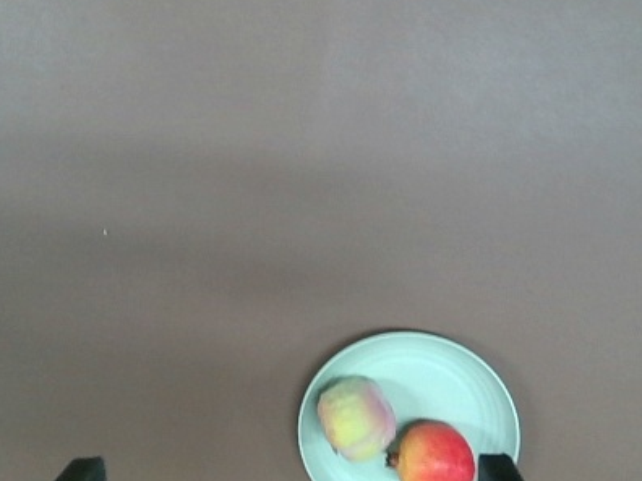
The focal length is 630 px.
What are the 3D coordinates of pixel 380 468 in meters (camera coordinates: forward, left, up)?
(0.664, -0.063, -0.242)

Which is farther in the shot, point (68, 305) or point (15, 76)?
point (68, 305)

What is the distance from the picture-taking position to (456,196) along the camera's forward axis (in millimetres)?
603

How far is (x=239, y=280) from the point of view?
650mm

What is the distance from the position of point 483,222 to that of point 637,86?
18.5 centimetres

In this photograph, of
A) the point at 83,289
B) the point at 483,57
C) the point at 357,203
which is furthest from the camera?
the point at 83,289

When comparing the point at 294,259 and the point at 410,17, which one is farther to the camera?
the point at 294,259

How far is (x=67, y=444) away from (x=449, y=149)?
53.4 centimetres

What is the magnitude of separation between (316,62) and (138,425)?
437 mm

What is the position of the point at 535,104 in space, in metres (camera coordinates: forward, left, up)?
(0.576, -0.199, 0.127)

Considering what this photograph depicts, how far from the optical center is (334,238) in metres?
0.627

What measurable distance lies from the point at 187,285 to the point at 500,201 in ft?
1.077

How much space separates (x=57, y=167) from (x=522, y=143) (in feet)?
1.532

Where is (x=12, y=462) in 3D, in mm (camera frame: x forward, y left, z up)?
(731, 358, -258)

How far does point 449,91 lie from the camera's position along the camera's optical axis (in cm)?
58.4

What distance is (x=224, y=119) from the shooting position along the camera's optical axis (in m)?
0.618

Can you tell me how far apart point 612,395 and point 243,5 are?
0.527 metres

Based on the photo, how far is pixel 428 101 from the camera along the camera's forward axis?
589mm

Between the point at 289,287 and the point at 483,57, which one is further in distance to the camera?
the point at 289,287

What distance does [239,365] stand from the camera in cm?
66.9

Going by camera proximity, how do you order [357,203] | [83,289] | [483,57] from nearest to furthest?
[483,57], [357,203], [83,289]

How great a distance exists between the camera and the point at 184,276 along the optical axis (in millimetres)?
657

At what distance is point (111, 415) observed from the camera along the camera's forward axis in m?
0.702
